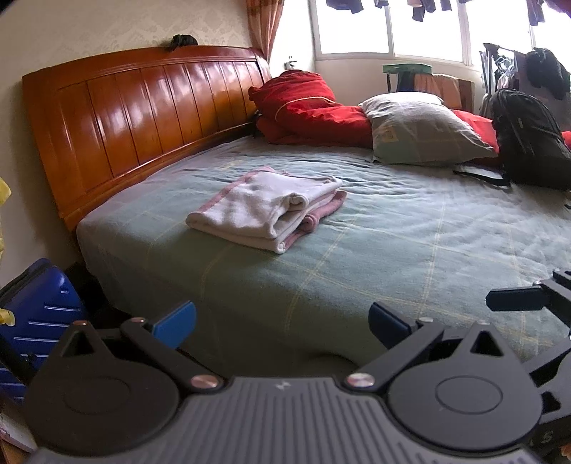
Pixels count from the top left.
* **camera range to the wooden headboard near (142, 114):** 86.8 centimetres.
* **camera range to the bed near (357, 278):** 35.7 centimetres.
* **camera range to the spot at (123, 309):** 68.0 centimetres.
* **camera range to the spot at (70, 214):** 66.4 centimetres.
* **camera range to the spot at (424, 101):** 86.9 centimetres.
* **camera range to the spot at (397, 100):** 94.4 centimetres.
